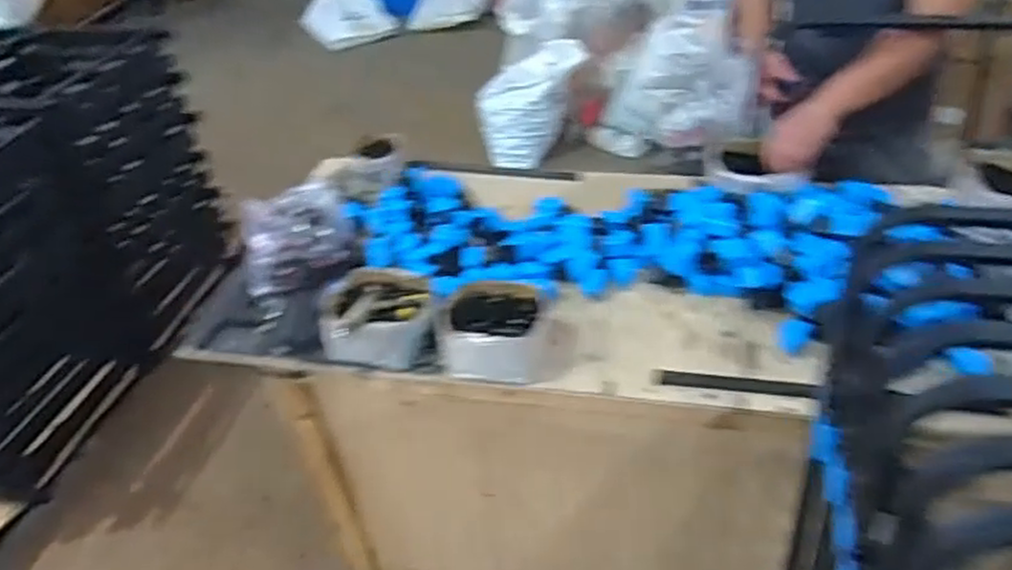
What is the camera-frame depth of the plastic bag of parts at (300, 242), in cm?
131.3
